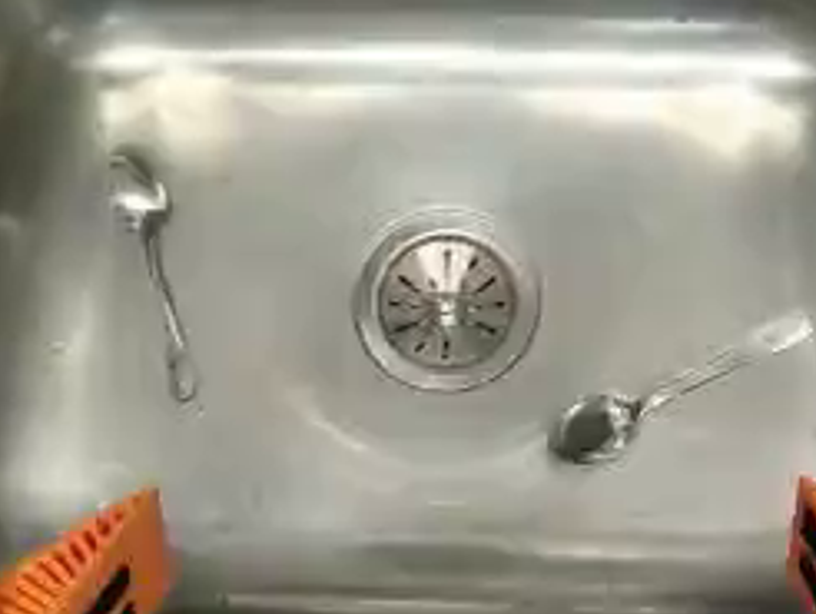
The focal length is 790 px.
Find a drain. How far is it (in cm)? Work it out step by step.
Position in the image: (446, 310)
Edges: (387, 237), (498, 374)
Apparent size = sqrt((498 - 387)**2 + (374 - 237)**2) = 176 px
Physical size ~ 10.9 cm
Distance = focal length * physical size / apparent size = 790 * 10.9 / 176 = 48.9 cm
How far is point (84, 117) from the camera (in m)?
0.48
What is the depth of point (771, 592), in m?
0.43
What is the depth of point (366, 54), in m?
0.50
